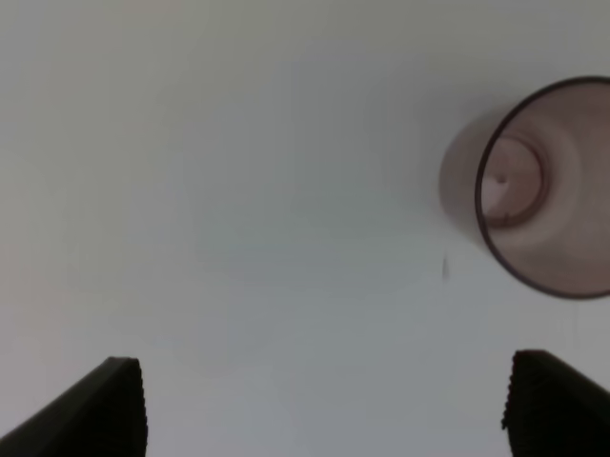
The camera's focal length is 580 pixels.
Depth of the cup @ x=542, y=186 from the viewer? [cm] Around 28.9 centimeters
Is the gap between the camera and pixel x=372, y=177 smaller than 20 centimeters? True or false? False
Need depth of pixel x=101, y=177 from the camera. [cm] Around 30.8 centimeters
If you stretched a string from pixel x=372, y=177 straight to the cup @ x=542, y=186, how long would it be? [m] Around 0.084 meters
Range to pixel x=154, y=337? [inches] Around 12.6 inches
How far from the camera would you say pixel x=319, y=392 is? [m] Around 0.317 meters
